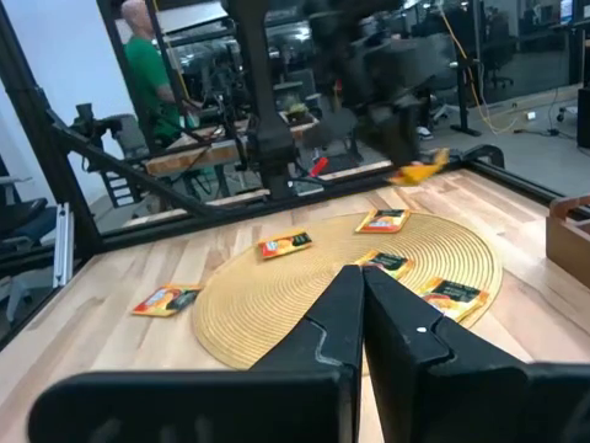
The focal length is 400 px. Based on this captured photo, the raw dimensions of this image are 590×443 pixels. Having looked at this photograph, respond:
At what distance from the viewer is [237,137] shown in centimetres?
172.0

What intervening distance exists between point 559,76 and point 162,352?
516.1 centimetres

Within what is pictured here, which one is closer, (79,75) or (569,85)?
(79,75)

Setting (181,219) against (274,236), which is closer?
(274,236)

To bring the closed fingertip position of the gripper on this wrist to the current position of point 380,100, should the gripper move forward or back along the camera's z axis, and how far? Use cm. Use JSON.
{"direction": "forward", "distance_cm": 26.6}

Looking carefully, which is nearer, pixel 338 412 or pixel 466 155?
pixel 338 412

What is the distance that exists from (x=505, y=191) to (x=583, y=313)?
12.85 inches

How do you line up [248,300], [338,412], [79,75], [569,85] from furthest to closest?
[569,85]
[79,75]
[248,300]
[338,412]

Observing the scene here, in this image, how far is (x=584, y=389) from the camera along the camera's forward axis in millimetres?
33

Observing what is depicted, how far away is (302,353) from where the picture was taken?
6.1 cm

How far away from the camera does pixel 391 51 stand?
348mm

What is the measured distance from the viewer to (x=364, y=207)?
68.5cm

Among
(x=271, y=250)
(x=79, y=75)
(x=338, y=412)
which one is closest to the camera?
(x=338, y=412)

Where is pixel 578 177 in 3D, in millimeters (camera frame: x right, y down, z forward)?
(1890, -292, 2483)

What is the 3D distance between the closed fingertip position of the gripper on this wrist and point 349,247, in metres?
0.449

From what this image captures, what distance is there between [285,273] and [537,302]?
0.969 ft

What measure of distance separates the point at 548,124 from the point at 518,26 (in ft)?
4.031

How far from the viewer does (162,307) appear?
0.521 metres

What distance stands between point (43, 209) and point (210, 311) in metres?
2.691

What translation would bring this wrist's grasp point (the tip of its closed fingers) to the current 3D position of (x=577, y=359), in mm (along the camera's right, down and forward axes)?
(194, 87, 175)

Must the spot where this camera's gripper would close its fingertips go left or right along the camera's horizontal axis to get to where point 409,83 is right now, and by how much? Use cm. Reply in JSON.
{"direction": "right", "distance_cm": 8.4}

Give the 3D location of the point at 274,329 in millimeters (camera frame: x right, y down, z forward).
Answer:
(-20, 112, 418)

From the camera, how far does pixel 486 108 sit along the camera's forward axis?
4292 mm

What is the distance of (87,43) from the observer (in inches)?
138.73

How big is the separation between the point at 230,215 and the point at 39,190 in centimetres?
292.9

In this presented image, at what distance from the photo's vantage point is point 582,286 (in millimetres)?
357

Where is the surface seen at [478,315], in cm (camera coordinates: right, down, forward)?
(17.0, 8.7, 35.4)
